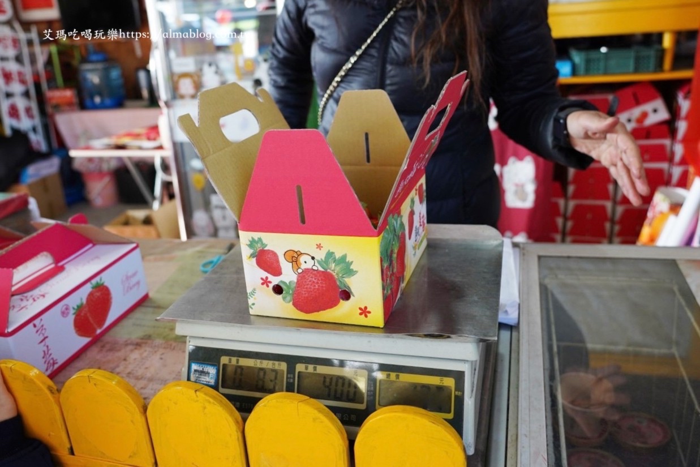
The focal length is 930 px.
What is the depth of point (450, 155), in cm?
156.2
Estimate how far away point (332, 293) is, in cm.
97.3
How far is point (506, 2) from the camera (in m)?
1.443
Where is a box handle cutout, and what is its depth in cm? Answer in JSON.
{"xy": [34, 273], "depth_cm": 120.5}
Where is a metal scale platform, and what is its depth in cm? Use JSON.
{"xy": [360, 356], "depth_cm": 96.8}
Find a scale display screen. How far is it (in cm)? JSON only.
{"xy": [330, 383], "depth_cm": 97.6}
